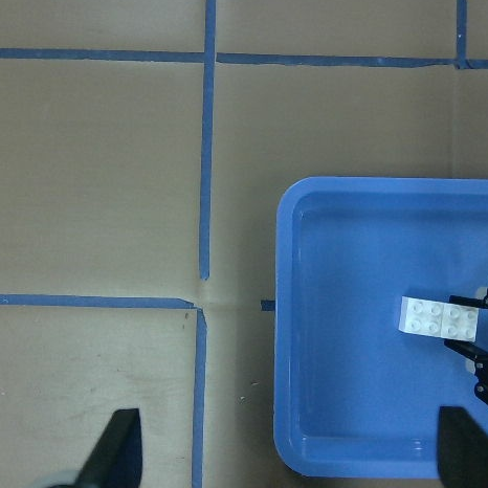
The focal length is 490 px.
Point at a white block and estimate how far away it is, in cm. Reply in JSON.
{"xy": [424, 317], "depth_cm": 44.4}
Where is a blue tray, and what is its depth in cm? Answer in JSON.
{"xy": [361, 385], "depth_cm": 45.9}
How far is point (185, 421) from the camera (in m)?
0.46
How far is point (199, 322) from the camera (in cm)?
46.4
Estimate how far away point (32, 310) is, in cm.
46.5
